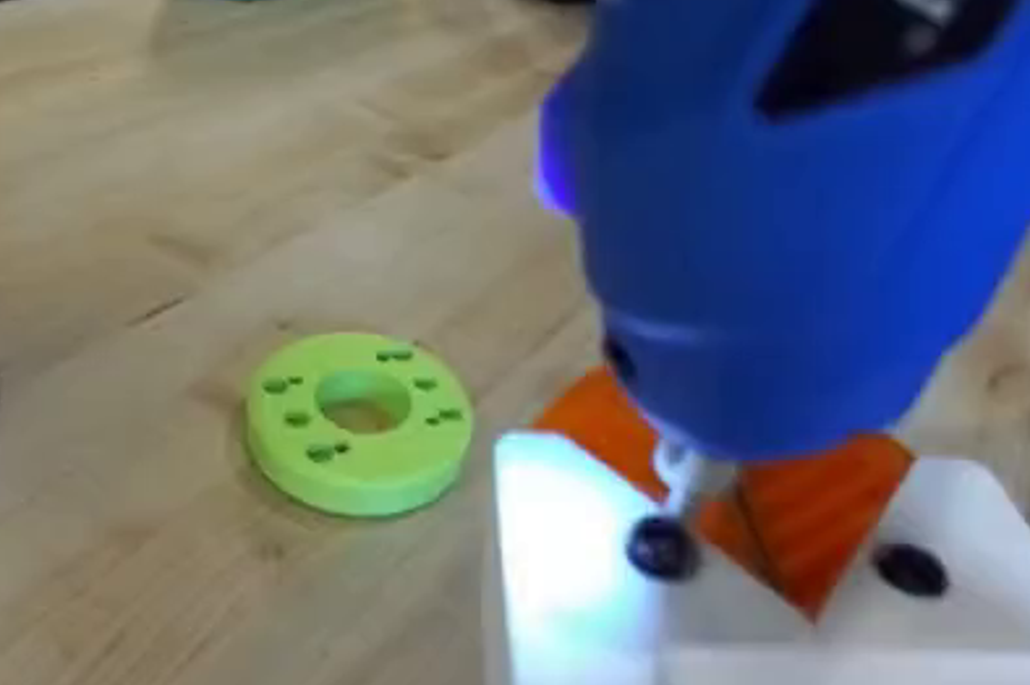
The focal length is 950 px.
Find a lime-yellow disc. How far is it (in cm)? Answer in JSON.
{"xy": [359, 406], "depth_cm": 38.1}
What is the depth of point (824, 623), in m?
0.090
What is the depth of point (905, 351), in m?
0.082
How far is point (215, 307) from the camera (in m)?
0.420
